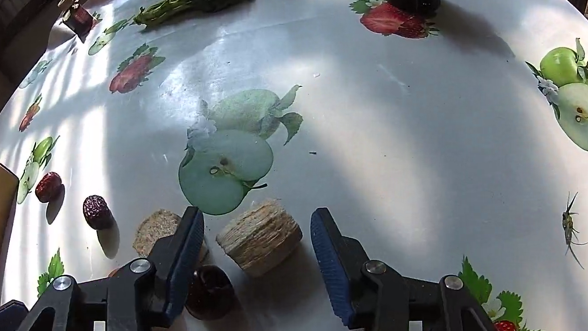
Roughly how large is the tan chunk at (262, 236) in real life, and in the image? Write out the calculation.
Actual size ≈ 2.9 cm
Opposite edges: (234, 260), (289, 214)
Apparent size = √((289 − 234)² + (260 − 214)²) = 72 px
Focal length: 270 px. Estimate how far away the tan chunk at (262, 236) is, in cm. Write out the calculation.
Distance = focal length × actual size ÷ apparent size = 270 × 2.9 ÷ 72 = 10.9 cm
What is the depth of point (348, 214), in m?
0.12
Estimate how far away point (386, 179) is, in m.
0.12
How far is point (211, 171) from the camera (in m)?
0.16
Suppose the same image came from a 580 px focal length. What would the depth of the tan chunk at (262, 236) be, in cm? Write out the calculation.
Distance = focal length × actual size ÷ apparent size = 580 × 2.9 ÷ 72 = 23.4 cm
